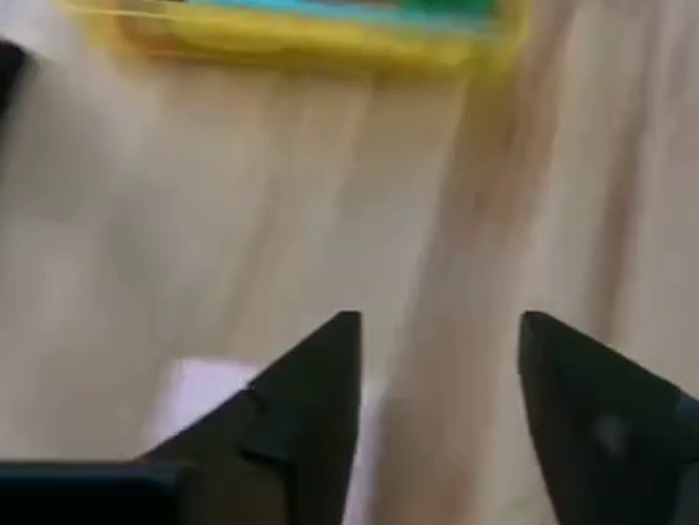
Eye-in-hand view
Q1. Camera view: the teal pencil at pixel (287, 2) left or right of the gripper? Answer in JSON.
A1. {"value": "left"}

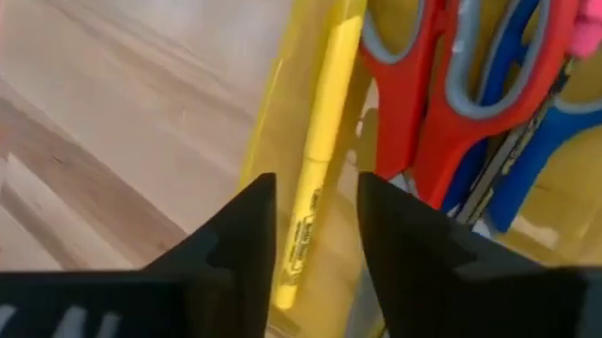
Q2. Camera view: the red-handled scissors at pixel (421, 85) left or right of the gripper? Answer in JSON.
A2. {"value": "right"}

